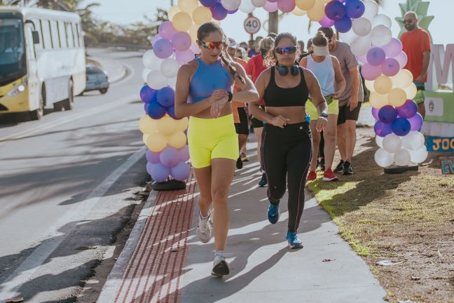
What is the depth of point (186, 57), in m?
10.414
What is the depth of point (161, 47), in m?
10.297
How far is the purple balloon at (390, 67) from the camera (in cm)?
1093.0
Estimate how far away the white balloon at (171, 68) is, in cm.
1024.2
